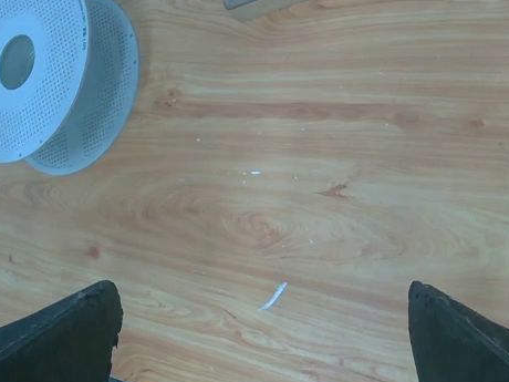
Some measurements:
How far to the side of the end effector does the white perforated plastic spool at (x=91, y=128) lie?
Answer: 18.6 cm left.
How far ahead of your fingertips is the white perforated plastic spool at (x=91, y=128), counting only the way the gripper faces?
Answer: 31.3 cm.
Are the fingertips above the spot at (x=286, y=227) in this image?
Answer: No.
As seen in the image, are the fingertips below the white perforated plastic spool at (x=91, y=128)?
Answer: Yes.
